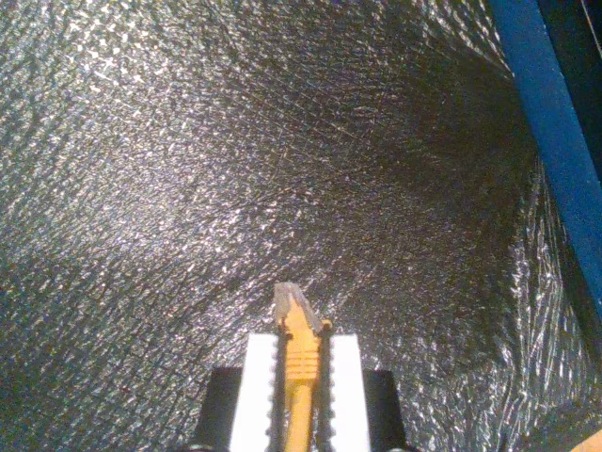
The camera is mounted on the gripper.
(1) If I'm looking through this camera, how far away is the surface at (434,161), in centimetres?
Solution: 38.7
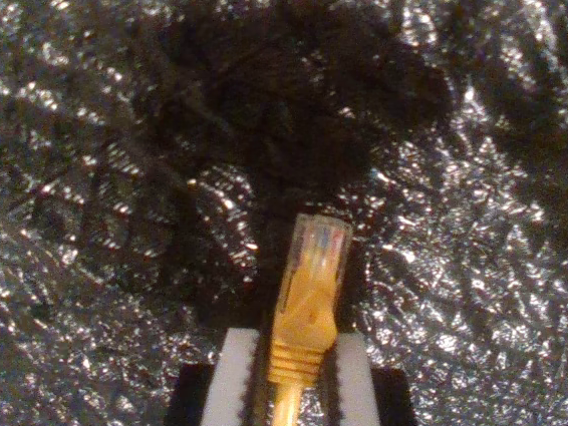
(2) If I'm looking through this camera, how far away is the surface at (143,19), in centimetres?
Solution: 10.7
